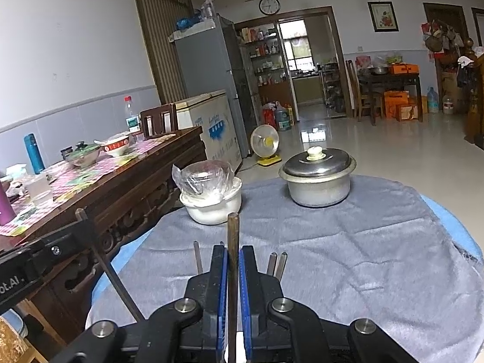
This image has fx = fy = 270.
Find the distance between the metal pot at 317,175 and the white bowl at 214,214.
11.5 inches

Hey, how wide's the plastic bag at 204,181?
6.0 inches

